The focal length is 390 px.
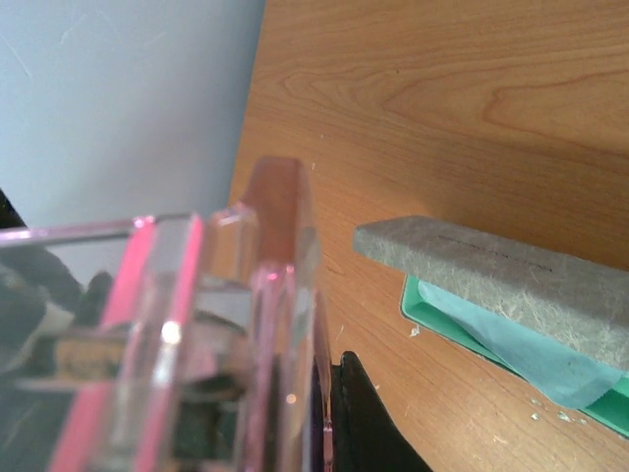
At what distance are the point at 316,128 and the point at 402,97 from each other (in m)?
0.128

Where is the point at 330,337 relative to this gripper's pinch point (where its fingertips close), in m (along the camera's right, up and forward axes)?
(0.016, -0.076, 0.307)

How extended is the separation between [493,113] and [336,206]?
181 mm

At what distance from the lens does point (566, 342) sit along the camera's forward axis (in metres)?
0.150

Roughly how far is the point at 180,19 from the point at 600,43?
0.562 m

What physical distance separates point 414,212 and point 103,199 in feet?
1.707

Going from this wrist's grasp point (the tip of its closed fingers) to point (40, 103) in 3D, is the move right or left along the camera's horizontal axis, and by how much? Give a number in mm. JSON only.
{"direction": "left", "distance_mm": 385}

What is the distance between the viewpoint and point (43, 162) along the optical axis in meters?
0.560

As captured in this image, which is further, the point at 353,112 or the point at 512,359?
the point at 353,112

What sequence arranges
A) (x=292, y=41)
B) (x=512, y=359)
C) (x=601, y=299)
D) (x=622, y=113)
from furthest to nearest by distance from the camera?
(x=292, y=41) → (x=512, y=359) → (x=622, y=113) → (x=601, y=299)

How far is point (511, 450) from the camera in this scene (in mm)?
245

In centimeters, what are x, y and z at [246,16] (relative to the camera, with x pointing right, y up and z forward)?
(-11.1, 35.7, 62.5)

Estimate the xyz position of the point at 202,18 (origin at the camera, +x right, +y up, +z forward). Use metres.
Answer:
(-0.174, 0.337, 0.595)

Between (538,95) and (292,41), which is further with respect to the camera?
(292,41)

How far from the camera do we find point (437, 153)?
30.0 cm

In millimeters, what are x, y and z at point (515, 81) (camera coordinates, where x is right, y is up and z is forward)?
(133, 101, 251)

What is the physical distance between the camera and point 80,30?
526 mm

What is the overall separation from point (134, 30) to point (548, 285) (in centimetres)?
62.4

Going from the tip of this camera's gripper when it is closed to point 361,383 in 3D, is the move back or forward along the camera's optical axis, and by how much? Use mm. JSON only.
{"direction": "back", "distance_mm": 21}

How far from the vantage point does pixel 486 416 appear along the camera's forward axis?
25.9 cm

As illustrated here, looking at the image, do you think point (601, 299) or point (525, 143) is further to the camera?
point (525, 143)

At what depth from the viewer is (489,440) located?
25.6 centimetres

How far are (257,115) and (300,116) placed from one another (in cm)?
12.0

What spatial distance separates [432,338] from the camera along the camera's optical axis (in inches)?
11.74

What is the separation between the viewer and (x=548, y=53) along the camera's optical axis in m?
0.234

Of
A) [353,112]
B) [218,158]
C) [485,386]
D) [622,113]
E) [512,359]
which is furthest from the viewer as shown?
[218,158]

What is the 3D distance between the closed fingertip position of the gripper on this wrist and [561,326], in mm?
110
